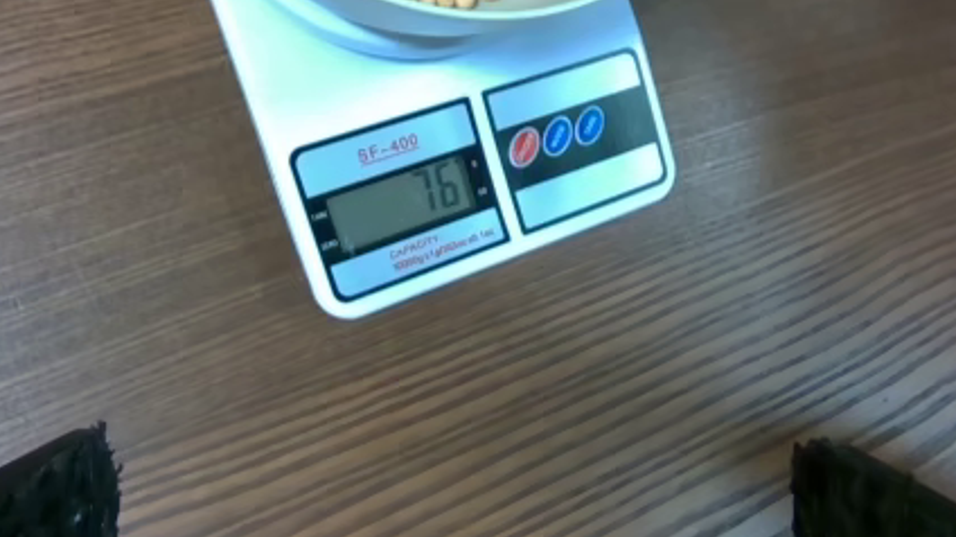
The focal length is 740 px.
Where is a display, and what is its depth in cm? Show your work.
Location: (413, 199)
Endpoints: (334, 228), (467, 178)
Apparent span = sqrt((467 - 334)**2 + (228 - 178)**2) = 142 px
True span ~ 5.1 cm
Distance from the camera = focal length * true span / apparent span = 740 * 5.1 / 142 = 26.6 cm
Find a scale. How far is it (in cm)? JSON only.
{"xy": [458, 147], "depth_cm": 26.4}
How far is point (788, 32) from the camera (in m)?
0.337
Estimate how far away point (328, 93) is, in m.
0.248
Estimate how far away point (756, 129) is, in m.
0.327
